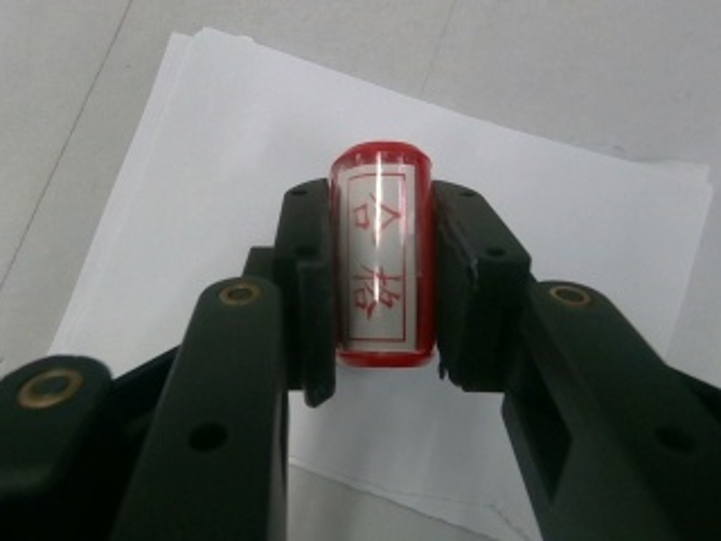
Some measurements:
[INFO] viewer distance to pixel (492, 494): 12.8cm
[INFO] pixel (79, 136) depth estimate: 13.8cm
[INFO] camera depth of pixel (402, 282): 10.1cm
